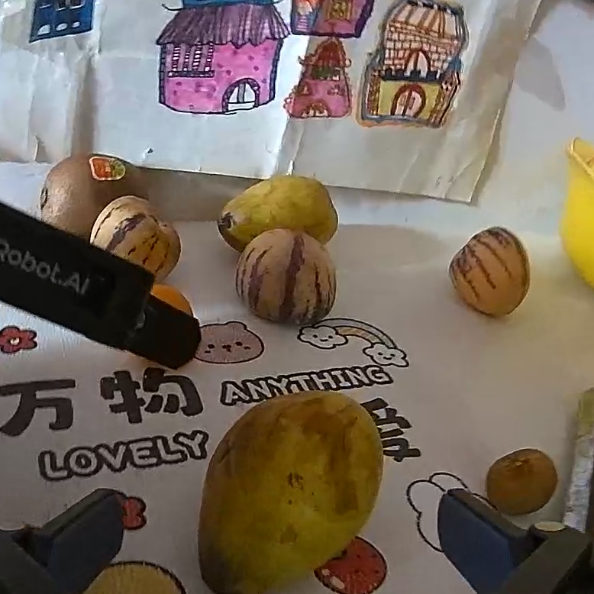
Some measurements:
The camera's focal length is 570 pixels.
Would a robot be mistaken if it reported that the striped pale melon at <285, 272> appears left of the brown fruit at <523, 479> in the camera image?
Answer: no
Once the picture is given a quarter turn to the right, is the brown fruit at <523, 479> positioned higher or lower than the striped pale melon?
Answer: lower
